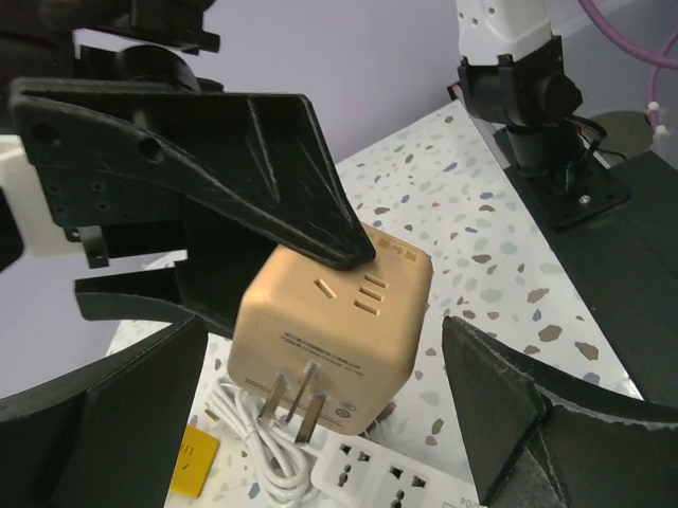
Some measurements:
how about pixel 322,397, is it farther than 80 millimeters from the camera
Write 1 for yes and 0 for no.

1

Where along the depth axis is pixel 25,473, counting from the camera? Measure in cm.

6.3 centimeters.

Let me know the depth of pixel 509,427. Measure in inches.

3.6 inches.

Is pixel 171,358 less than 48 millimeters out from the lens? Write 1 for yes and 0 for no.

0

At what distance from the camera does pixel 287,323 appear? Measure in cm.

12.3 centimeters.

